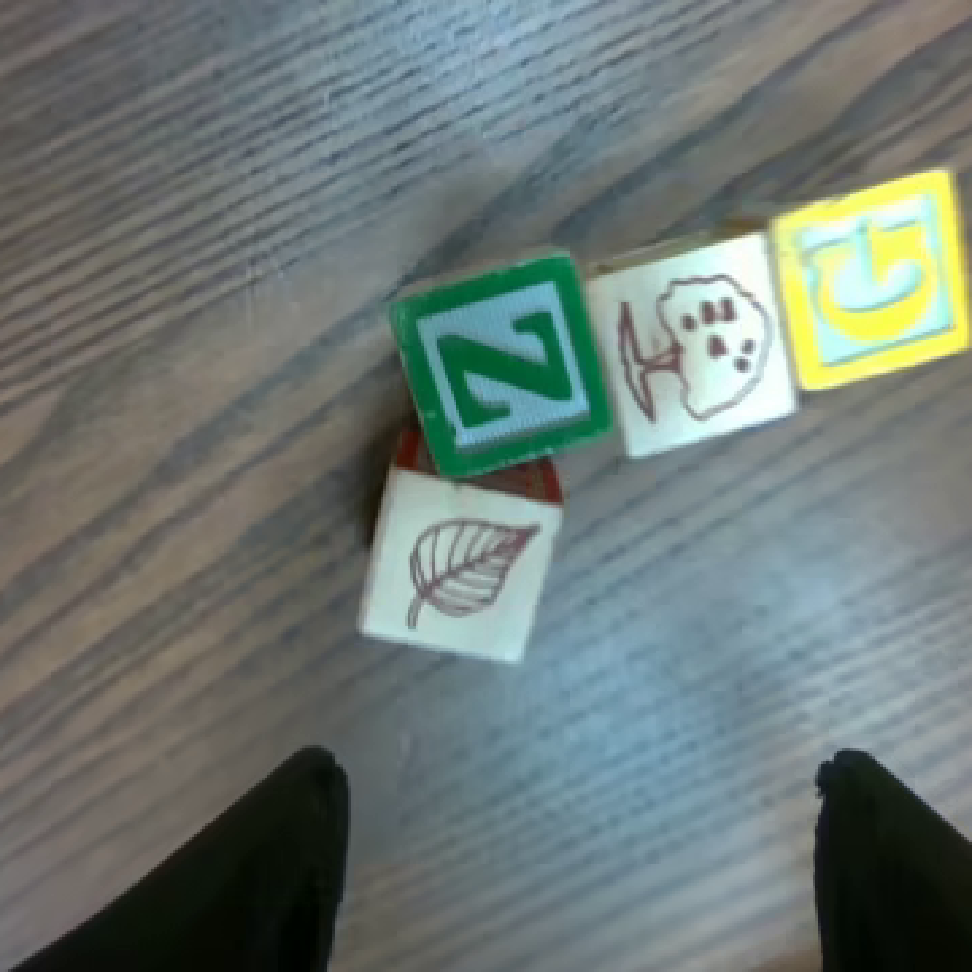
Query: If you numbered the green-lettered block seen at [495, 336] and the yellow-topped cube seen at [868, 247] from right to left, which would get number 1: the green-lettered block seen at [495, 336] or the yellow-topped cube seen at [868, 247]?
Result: The yellow-topped cube
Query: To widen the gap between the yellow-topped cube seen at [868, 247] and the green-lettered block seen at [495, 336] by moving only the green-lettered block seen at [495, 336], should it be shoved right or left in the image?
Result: Left
